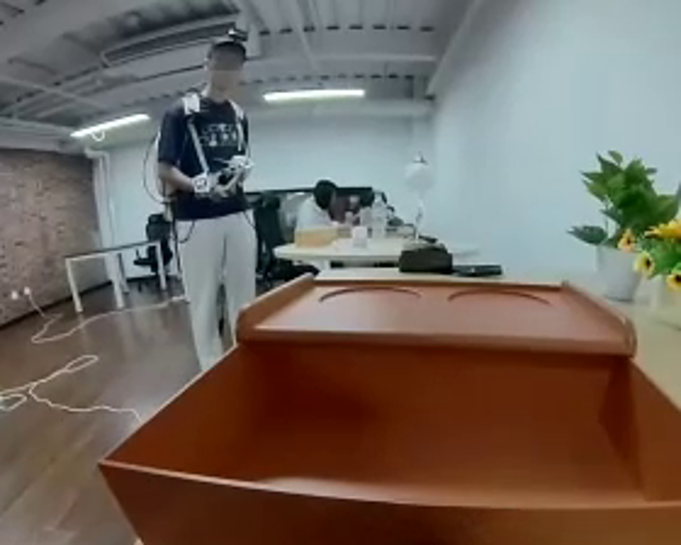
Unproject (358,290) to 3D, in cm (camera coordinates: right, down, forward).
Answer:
(1.5, 1.5, 32.2)

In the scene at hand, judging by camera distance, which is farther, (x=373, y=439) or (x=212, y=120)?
(x=212, y=120)

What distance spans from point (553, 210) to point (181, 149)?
2.05 metres

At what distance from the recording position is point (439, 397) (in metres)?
0.21

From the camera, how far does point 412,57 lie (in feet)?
14.69

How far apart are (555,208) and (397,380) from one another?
2.13 metres

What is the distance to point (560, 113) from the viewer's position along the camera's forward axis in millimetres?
1811

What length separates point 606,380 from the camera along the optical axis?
18.1 cm

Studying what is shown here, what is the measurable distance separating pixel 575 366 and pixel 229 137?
214.8cm

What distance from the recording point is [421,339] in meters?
0.21

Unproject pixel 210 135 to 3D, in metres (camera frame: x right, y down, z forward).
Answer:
(-0.686, -0.734, 1.975)

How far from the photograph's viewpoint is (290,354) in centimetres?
24.0

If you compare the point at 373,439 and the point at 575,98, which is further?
the point at 575,98

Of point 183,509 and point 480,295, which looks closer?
point 183,509

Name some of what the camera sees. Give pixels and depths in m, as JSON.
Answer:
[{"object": "box", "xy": [436, 407], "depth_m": 0.217}]

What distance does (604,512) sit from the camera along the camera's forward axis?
80mm

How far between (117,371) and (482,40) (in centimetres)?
407.1

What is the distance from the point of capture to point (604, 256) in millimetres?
610
